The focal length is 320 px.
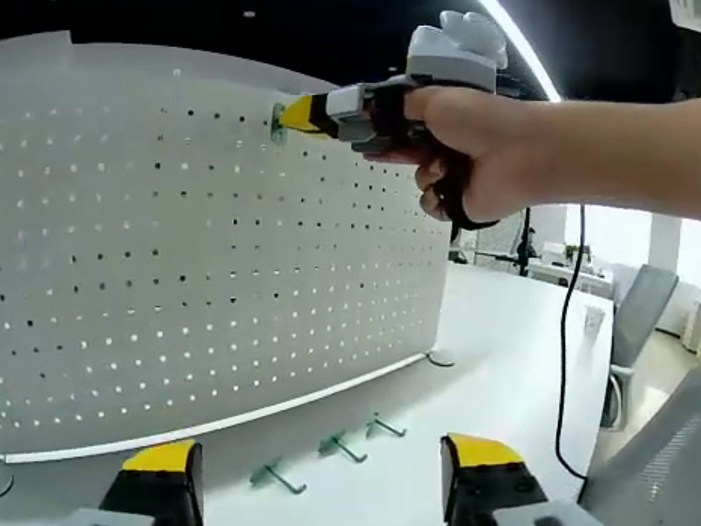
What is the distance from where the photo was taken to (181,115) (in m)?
0.24

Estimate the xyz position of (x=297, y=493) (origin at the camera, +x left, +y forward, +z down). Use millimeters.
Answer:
(44, 234, 210)

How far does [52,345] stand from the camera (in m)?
0.18

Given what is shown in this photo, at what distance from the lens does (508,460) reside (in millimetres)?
79

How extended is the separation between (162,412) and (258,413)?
0.400 feet

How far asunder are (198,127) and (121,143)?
0.07m

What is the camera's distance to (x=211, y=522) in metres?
0.18

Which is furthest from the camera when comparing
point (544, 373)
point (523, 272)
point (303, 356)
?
point (523, 272)

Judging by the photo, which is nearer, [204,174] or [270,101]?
[204,174]

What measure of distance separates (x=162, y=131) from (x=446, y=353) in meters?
0.59

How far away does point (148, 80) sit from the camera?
0.21 meters

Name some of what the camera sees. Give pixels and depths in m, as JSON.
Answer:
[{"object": "table", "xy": [276, 480], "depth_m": 0.247}, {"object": "pegboard", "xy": [180, 243], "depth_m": 0.259}]

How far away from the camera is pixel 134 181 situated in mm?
221

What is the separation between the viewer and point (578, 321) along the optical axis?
0.90 metres

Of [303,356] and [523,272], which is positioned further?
[523,272]

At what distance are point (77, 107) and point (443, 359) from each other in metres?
0.65

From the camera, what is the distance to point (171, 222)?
250 mm

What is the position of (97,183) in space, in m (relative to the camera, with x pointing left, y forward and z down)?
(0.206, 0.197, -0.073)
